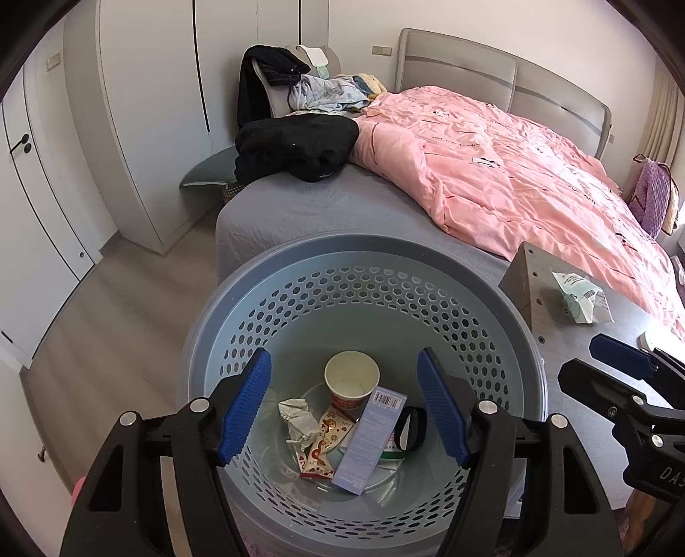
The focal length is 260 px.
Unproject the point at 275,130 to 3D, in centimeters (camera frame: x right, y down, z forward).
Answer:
(-17.3, -40.7, 55.4)

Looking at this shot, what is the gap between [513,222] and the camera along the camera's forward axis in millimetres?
477

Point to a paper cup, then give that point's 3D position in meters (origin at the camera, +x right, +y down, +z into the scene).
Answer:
(352,377), at (0.011, 0.112, 0.335)

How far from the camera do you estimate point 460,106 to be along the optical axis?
1.272 m

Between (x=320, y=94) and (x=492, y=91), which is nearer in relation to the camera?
(x=320, y=94)

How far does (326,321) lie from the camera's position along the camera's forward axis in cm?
30.2

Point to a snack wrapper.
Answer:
[323,446]

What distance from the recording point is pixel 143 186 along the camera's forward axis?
33.71 inches

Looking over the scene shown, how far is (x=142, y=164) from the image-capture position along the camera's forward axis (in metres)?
0.797

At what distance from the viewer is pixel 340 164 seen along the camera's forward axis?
23.55 inches

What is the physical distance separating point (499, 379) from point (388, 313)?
0.473ft

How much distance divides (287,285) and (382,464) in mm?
287

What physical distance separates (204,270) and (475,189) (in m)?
1.101

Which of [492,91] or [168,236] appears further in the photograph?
[492,91]

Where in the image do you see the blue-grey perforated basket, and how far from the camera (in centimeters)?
[368, 278], 26.7 centimeters

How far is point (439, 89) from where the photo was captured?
1411 mm

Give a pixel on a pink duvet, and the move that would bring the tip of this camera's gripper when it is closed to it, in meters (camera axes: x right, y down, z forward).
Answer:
(514,171), offset (0.541, -0.418, 0.513)

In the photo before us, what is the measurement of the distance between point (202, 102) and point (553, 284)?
151.1 cm

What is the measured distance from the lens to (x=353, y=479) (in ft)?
0.912

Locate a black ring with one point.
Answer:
(411,429)

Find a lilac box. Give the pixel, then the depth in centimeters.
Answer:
[370,437], 29.3 centimeters

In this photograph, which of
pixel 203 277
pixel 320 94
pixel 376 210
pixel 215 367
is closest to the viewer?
pixel 215 367

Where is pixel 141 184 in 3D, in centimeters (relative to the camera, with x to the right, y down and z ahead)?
(-90.2, -48.0, 83.8)
